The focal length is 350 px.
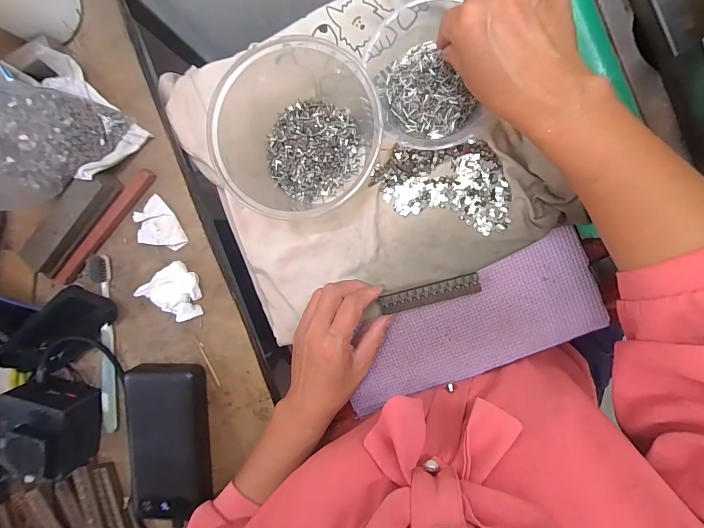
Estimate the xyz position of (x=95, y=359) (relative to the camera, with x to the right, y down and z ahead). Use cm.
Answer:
(-26.5, 10.0, 37.2)

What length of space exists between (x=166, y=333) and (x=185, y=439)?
4.18 inches

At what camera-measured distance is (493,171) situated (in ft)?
1.07

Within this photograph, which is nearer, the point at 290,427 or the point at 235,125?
the point at 290,427

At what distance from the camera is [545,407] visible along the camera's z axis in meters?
0.27

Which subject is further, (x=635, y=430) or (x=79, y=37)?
(x=79, y=37)

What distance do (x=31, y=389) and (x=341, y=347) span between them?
32.1 cm

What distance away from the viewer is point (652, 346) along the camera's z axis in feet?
0.77

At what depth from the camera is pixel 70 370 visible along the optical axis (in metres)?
0.37

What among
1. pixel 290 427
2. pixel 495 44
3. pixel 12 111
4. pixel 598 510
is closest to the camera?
pixel 598 510

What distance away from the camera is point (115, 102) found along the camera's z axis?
0.35m

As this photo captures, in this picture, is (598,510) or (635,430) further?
(635,430)

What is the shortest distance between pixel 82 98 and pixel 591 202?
17.37 inches

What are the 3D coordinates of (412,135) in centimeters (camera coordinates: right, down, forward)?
(5.8, -12.1, 33.6)

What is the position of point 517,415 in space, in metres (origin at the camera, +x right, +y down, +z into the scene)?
(0.127, 0.116, 0.264)

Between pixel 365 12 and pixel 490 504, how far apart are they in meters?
0.41

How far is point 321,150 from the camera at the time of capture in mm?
354

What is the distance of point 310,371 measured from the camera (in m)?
0.30

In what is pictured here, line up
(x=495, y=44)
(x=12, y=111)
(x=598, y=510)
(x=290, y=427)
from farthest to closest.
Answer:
(x=12, y=111)
(x=290, y=427)
(x=495, y=44)
(x=598, y=510)

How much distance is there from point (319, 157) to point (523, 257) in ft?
0.73

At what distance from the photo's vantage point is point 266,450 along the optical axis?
0.32m

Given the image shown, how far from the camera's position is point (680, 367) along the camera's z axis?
8.49 inches

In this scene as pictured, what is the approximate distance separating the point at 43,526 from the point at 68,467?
0.344 feet
